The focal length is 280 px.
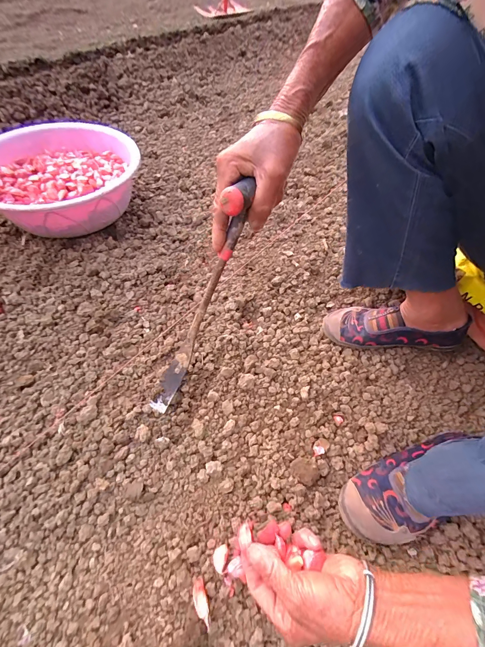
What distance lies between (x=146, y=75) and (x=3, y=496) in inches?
58.50

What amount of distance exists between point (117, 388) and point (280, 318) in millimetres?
321

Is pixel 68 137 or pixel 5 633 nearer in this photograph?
pixel 5 633

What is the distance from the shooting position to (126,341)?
0.51 metres

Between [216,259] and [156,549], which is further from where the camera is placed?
[216,259]

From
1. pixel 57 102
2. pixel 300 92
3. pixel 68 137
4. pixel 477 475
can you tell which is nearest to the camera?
pixel 477 475

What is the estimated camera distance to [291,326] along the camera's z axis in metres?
0.55

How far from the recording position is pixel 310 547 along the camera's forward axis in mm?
293

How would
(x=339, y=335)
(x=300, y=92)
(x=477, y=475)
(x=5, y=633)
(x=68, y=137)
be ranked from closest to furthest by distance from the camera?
(x=477, y=475), (x=300, y=92), (x=5, y=633), (x=339, y=335), (x=68, y=137)

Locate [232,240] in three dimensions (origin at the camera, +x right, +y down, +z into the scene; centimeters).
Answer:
(-1.1, -9.2, 30.8)

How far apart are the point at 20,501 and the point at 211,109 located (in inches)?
52.97

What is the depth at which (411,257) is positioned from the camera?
371 mm

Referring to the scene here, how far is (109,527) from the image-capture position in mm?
372

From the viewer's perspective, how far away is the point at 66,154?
2.422 ft

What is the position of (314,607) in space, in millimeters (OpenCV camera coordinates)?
(60, 236, 231)

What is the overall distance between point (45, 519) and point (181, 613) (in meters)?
0.21

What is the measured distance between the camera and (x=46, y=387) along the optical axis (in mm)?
460

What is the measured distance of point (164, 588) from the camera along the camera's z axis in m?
0.34

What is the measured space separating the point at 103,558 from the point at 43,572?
0.231 feet

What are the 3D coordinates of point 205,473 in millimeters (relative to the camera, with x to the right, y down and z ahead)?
(-53, 217, 402)

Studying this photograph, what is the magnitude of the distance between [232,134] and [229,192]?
93.5cm

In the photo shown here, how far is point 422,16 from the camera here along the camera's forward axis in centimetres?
22.9

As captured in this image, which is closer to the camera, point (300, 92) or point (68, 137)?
point (300, 92)
